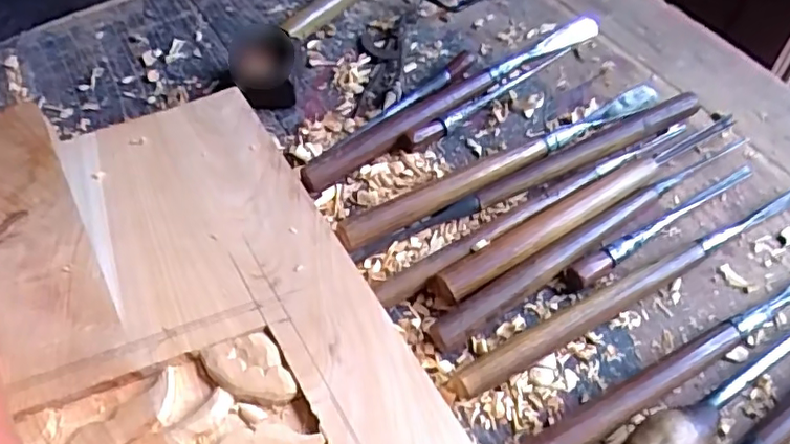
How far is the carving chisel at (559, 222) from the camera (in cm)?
38.5
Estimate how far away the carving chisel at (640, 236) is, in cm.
37.8
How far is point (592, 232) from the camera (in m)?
0.366
